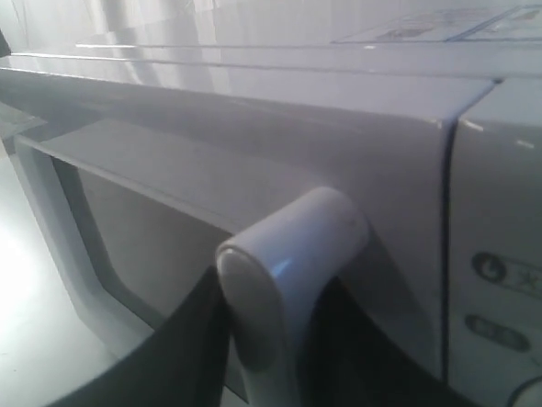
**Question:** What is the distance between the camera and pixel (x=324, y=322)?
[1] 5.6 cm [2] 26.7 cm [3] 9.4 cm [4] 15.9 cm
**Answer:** [3] 9.4 cm

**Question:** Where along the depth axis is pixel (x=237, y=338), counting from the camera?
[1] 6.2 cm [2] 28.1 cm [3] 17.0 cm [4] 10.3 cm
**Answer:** [4] 10.3 cm

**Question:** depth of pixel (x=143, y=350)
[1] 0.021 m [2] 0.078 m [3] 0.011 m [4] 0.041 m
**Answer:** [2] 0.078 m

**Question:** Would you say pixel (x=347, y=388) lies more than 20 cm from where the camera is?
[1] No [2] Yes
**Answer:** [1] No

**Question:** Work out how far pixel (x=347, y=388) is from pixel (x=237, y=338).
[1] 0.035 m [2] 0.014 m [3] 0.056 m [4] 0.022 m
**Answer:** [1] 0.035 m

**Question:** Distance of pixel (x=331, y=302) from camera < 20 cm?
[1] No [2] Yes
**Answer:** [2] Yes

